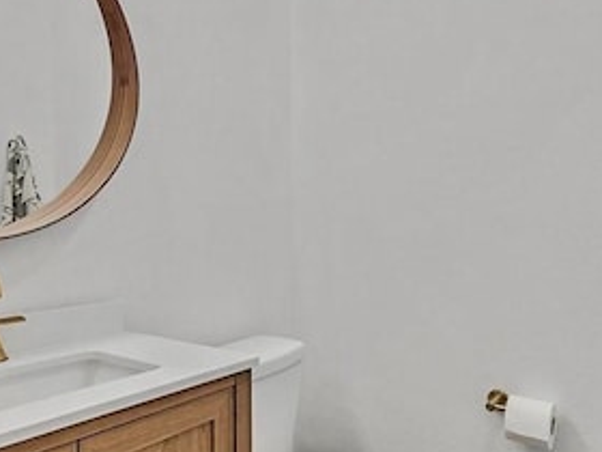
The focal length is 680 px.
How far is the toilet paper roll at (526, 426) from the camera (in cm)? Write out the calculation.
Edges: (509, 395), (552, 447)
Actual size ≈ 17.0 cm
Apparent size = sqrt((552 - 509)^2 + (447 - 395)^2) = 67 px
Distance = focal length * actual size / apparent size = 680 * 17.0 / 67 = 172.5 cm
